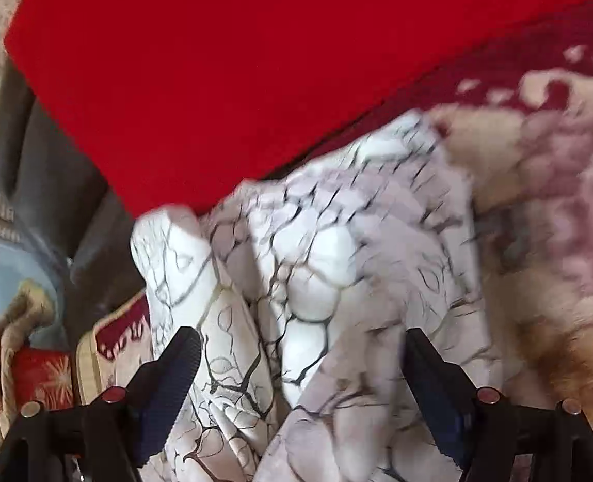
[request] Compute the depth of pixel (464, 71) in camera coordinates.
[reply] 0.193 m
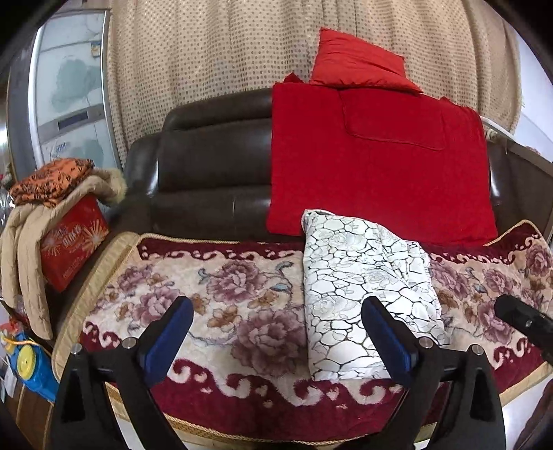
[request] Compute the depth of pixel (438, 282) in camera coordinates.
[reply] 0.359 m
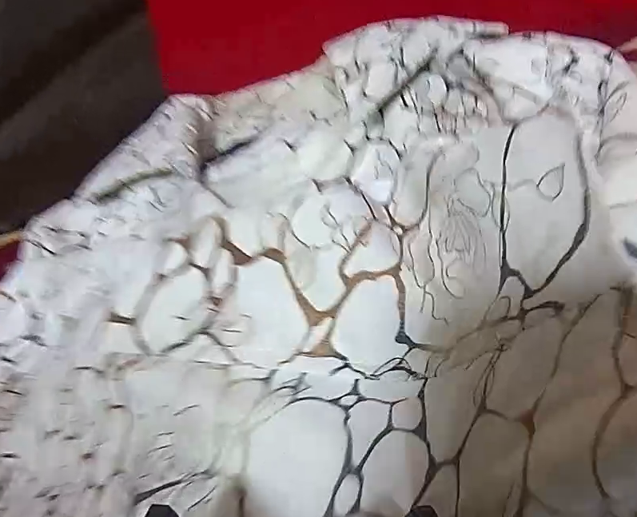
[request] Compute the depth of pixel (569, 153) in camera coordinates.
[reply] 0.157 m
